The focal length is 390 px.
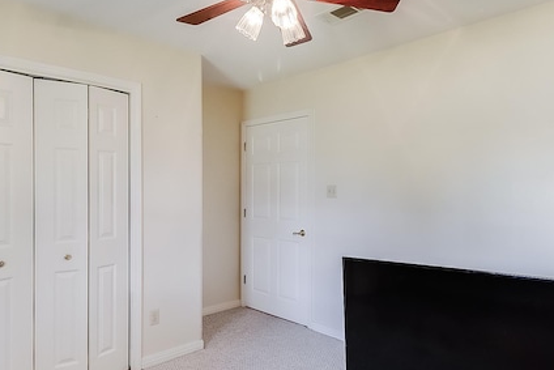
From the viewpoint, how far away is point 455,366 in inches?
80.0

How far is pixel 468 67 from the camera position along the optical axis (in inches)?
105

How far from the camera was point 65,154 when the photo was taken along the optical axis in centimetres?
245

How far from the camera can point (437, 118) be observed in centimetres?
281

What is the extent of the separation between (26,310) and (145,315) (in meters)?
0.77

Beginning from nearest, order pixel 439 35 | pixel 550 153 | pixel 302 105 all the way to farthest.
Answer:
pixel 550 153
pixel 439 35
pixel 302 105

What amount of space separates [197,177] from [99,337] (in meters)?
1.35

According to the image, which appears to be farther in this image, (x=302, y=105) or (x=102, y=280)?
(x=302, y=105)

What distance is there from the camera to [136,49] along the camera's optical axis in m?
2.83

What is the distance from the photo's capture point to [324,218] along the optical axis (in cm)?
346

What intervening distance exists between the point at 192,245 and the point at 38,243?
1099mm

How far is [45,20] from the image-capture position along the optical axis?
240 centimetres

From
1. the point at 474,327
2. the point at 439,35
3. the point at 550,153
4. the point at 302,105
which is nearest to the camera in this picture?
the point at 474,327

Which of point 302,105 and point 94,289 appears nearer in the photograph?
point 94,289

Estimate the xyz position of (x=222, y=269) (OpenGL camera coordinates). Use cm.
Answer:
(-58, -91, -416)

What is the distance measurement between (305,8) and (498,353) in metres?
2.15

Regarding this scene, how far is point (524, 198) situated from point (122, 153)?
263 cm

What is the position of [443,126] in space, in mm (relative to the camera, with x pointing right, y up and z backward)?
(1168, 409, -2778)

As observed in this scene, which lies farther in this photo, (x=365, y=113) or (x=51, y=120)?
(x=365, y=113)

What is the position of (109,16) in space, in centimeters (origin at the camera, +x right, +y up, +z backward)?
(-105, 105, -248)

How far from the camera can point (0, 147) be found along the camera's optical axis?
2217 mm

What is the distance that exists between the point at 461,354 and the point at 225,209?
8.91ft

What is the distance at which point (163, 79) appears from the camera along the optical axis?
2.97 meters
